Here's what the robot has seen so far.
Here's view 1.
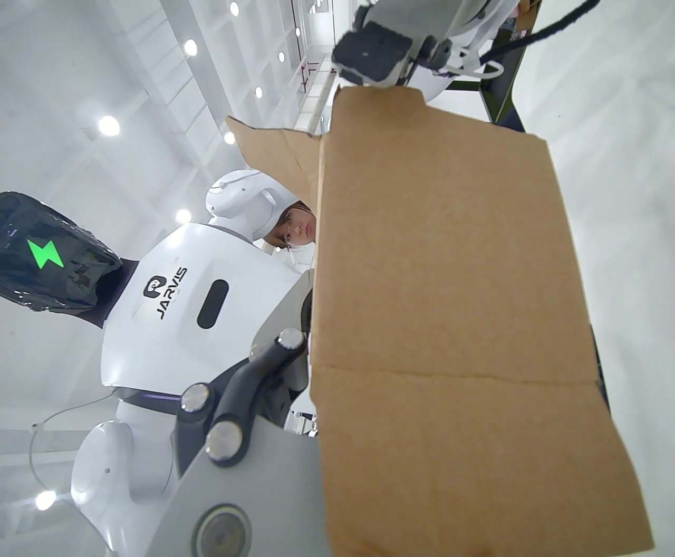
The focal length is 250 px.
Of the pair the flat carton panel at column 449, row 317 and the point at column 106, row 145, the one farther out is the point at column 106, row 145.
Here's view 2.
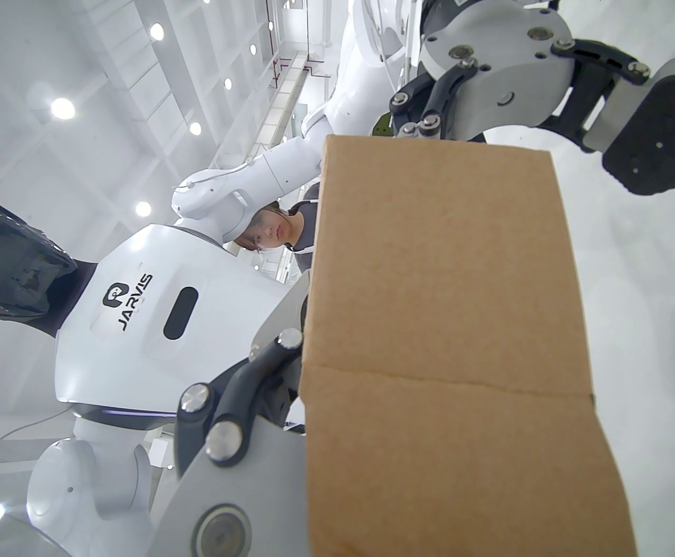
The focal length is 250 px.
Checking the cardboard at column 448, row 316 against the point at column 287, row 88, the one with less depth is the cardboard at column 448, row 316.
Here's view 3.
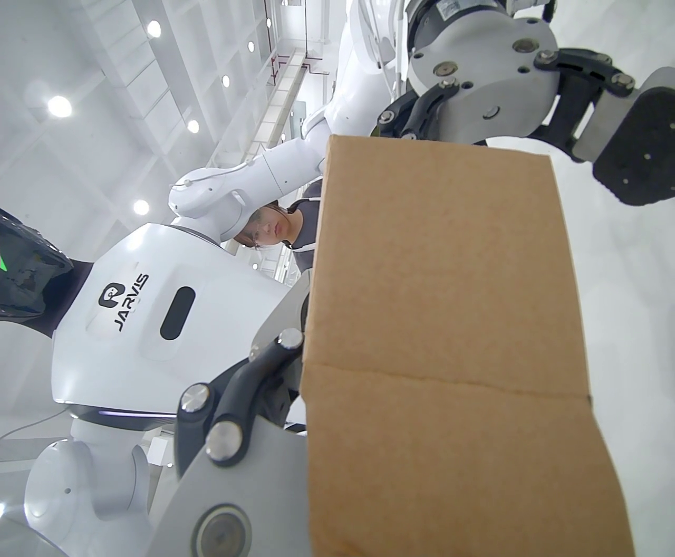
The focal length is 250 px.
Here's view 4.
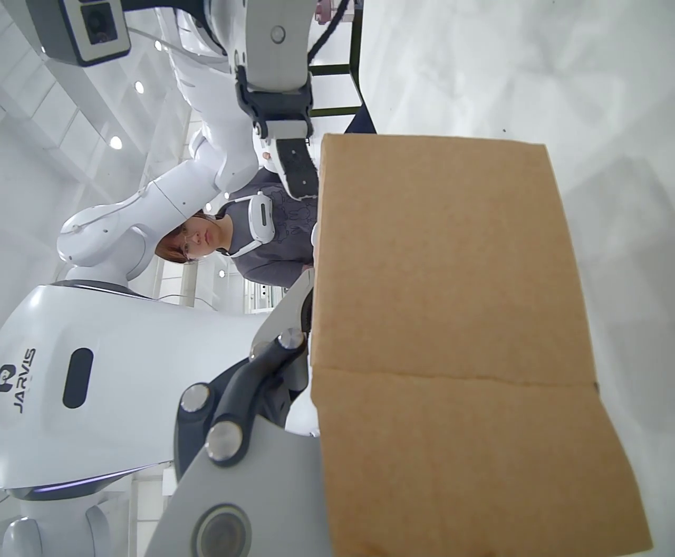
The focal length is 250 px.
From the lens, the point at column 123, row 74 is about 4.4 m away.
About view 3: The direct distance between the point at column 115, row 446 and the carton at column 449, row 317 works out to 0.5 m.
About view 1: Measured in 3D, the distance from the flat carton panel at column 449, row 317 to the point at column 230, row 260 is 0.4 m.
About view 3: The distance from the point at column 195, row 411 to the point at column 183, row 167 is 5.9 m.
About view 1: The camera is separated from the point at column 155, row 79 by 3.8 m.
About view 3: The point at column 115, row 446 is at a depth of 0.3 m.
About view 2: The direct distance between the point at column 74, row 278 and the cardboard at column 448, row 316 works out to 0.5 m.
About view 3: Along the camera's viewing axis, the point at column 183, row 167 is 4.9 m out.
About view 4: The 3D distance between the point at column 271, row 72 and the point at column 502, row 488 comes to 0.2 m.
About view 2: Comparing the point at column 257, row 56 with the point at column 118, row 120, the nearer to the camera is the point at column 118, row 120.
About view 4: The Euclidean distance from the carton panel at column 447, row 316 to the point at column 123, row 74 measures 6.9 m.
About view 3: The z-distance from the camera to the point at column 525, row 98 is 0.1 m.
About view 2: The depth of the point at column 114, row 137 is 3.8 m.
